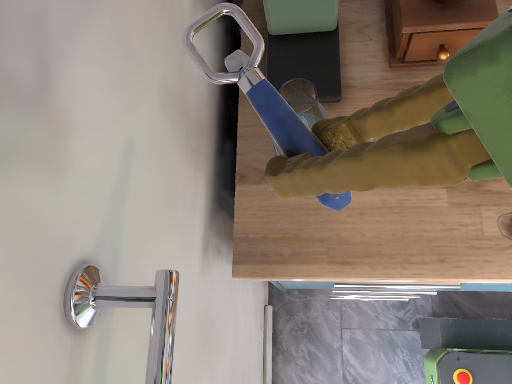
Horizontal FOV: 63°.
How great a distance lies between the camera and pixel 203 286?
2.130 ft

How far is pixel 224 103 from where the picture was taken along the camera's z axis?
2.718ft

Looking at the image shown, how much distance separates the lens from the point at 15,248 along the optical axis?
246 mm

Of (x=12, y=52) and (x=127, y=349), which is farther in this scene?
(x=127, y=349)

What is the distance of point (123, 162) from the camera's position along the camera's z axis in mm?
387

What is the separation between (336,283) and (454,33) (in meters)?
0.42

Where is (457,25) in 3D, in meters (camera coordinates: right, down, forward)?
(0.284, -0.235, 0.584)

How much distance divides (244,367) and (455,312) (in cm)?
80.2

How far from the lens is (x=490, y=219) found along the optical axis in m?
0.59

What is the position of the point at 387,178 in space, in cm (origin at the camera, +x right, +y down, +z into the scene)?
(4.4, -0.5, 13.9)

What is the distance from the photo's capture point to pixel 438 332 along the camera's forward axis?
4.091 feet

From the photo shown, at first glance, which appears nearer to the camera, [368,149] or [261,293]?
[368,149]

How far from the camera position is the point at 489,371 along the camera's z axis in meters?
1.12

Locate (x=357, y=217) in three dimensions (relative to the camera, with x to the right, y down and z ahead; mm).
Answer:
(151, 38, 617)

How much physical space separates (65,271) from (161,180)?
0.20m

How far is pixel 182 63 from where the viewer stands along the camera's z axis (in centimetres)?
56.7

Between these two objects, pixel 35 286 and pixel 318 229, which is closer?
pixel 35 286

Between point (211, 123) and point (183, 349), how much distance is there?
37.1 cm

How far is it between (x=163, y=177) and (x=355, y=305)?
44.58 inches

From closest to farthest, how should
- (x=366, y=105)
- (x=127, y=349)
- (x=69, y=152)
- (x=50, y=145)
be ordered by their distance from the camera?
(x=50, y=145), (x=69, y=152), (x=127, y=349), (x=366, y=105)

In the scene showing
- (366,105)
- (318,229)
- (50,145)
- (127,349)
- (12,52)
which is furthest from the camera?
(366,105)

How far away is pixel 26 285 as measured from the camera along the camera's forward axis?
0.835 feet

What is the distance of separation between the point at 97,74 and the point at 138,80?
0.08 metres
